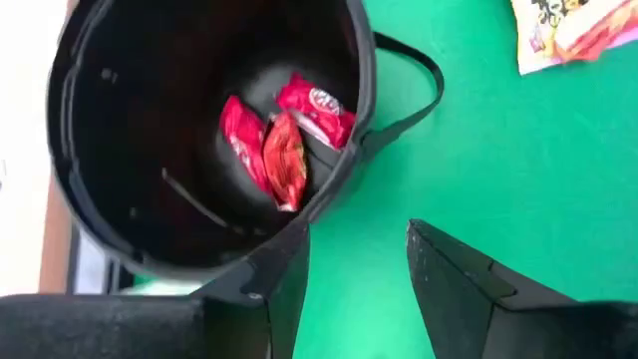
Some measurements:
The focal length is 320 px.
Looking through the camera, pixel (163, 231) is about 192 millimetres away.
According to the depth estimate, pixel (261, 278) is 68 millimetres from the camera.
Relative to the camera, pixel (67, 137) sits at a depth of 182 millimetres.
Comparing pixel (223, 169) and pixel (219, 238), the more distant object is pixel (223, 169).
